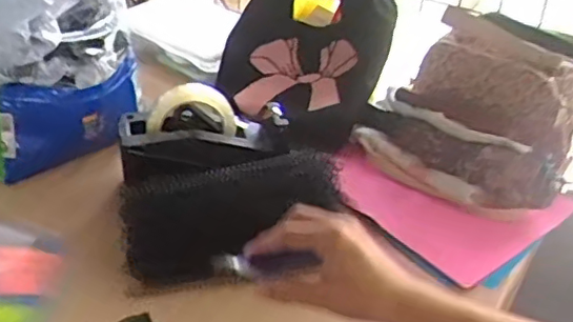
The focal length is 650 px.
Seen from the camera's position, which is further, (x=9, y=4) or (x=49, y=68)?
(x=49, y=68)

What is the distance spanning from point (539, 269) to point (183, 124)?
1.800 ft

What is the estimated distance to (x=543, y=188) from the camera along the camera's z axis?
0.826 meters

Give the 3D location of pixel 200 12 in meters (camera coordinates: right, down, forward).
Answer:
(-0.179, -0.310, 1.332)

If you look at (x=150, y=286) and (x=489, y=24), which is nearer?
(x=150, y=286)

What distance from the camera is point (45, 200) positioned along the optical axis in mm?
834

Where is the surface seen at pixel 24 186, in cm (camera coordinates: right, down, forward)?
(-34.5, 3.4, 83.7)

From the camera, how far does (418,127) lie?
3.064 feet

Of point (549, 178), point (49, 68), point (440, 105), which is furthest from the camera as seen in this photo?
point (440, 105)

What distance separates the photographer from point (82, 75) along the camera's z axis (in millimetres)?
781

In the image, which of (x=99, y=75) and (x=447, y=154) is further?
(x=447, y=154)

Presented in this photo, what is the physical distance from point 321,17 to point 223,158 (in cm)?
43.9

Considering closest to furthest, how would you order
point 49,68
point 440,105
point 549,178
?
point 49,68, point 549,178, point 440,105

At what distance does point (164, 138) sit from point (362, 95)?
1.236 feet

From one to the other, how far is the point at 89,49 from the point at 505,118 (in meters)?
0.538

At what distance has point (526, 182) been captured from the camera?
2.731 ft

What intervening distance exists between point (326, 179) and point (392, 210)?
0.310 ft

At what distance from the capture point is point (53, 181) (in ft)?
2.775

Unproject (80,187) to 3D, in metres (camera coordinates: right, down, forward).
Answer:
(-0.273, 0.036, 0.847)

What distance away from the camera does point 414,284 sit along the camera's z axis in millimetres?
542

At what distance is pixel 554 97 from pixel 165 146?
50.1 centimetres

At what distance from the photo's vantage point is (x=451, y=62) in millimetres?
927

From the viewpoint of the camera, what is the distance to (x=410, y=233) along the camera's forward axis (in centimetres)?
82.8
